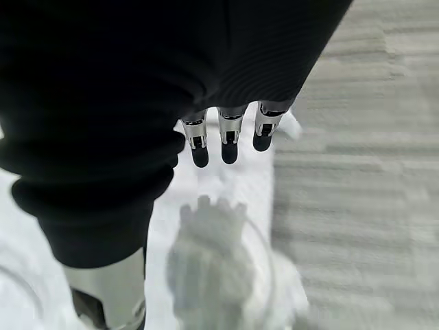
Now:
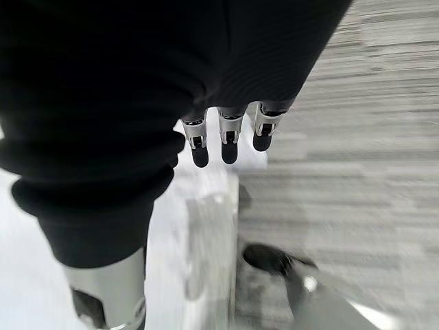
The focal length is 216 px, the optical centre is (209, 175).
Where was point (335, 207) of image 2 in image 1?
[352, 200]
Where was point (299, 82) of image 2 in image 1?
on the gripper
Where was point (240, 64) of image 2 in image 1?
on the gripper
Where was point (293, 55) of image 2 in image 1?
on the gripper
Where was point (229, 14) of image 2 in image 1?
on the gripper
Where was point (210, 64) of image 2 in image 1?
on the gripper
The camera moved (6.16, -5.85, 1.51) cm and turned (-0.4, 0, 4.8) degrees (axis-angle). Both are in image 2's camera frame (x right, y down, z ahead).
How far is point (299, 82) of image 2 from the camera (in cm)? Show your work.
Match in image 1: it moves with the camera, so can't triangulate
Estimated depth ~ 8.9 cm
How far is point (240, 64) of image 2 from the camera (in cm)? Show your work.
Match in image 1: it moves with the camera, so can't triangulate
Estimated depth ~ 6.8 cm
